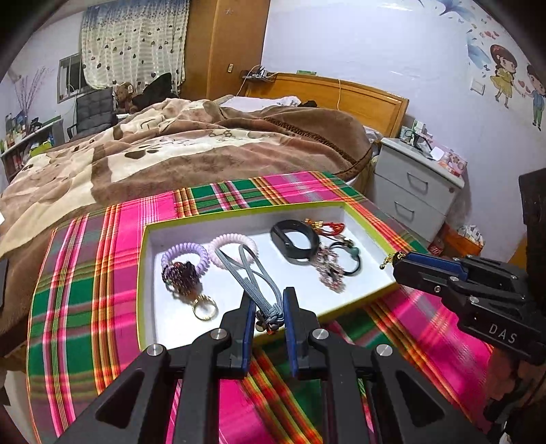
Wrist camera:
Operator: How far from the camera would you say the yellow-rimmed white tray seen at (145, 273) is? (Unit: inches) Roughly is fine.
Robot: It's about 7 inches away.
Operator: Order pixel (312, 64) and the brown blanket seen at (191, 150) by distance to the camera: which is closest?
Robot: The closer one is the brown blanket seen at (191, 150).
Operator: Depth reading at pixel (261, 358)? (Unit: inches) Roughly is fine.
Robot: I'd estimate 6 inches.
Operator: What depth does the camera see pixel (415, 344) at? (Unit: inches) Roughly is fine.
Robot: Pixel (415, 344) sits about 7 inches away.
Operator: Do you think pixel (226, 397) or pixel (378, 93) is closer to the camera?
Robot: Pixel (226, 397) is nearer.
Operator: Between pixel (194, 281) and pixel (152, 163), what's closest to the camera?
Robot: Pixel (194, 281), it seems.
